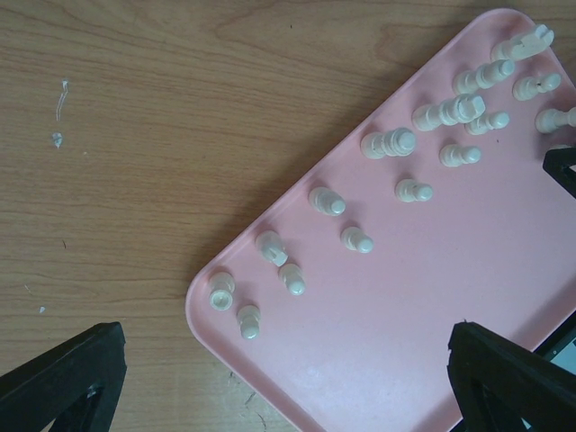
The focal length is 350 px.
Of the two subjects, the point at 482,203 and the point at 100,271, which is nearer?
the point at 100,271

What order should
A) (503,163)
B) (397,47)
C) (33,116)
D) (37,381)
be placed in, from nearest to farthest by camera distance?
(37,381) < (33,116) < (397,47) < (503,163)

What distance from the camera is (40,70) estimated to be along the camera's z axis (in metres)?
0.204

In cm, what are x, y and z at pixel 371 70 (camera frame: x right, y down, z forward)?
(5.8, -9.9, 23.5)

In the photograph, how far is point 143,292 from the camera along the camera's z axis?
0.229 metres

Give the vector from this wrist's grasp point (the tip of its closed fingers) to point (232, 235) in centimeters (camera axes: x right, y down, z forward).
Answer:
(-3.5, -2.3, 13.9)

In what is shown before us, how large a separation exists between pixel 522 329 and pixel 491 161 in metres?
0.137

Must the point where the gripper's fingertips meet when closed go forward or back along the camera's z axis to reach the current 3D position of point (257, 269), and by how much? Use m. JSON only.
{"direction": "forward", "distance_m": 0.142}

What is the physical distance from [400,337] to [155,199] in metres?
0.200

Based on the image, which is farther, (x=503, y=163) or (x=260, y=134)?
(x=503, y=163)

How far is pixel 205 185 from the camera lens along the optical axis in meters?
0.227

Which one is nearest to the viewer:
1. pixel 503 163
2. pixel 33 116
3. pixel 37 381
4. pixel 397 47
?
pixel 37 381

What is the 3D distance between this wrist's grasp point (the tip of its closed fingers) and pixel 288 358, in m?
0.168

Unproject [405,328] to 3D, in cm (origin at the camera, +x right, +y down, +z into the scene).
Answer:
(9.0, 8.3, 26.2)

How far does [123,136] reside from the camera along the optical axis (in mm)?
215

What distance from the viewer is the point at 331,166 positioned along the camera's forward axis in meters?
0.236

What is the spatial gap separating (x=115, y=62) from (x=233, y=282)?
0.153 metres

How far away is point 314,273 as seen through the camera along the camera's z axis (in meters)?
0.244

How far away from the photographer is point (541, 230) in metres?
0.269

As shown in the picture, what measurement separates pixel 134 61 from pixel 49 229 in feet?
0.377

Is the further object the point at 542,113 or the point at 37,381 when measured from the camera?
the point at 542,113

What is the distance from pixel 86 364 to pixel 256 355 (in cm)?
18.1

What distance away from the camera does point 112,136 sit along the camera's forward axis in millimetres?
214

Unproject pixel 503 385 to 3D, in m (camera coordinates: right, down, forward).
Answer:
(0.045, 0.035, 0.072)

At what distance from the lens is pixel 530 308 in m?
0.277

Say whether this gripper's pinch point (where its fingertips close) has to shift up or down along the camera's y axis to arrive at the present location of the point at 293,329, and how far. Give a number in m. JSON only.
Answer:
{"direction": "down", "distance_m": 0.044}
